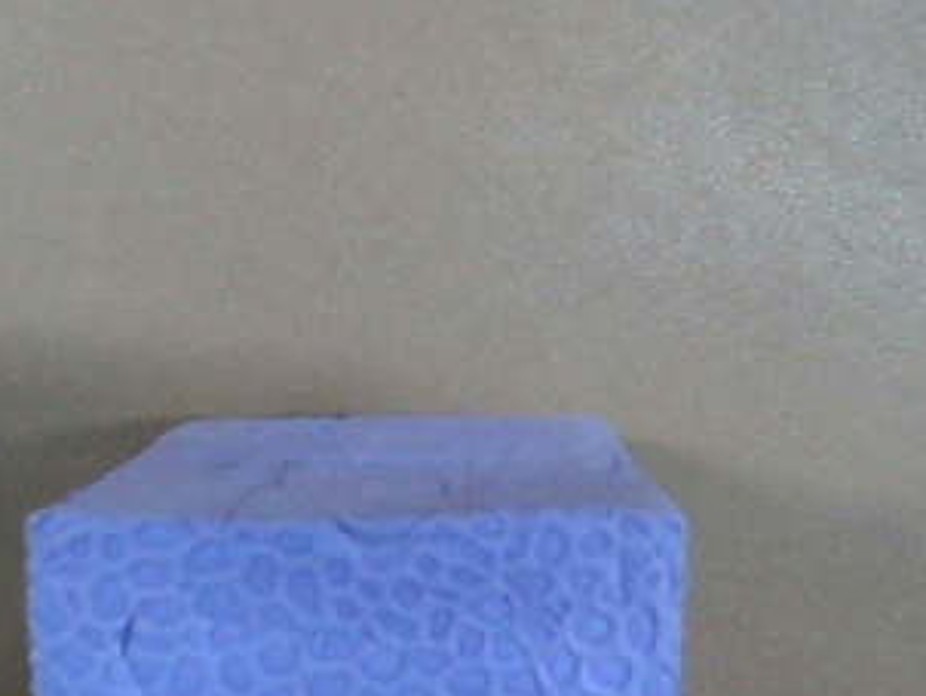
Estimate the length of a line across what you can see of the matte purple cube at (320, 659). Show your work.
Physical size: about 5.9 cm
Edges: (32, 659), (679, 659)
Size in the image = 679 - 32 = 647 px
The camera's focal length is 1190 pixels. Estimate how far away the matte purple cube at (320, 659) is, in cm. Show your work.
Depth = focal length * physical size / size in the image = 1190 * 5.9 / 647 = 10.9 cm
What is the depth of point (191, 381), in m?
0.18
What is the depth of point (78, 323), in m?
0.18
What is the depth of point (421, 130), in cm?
18.7
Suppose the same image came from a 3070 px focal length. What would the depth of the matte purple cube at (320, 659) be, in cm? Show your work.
Depth = focal length * physical size / size in the image = 3070 * 5.9 / 647 = 28.0 cm
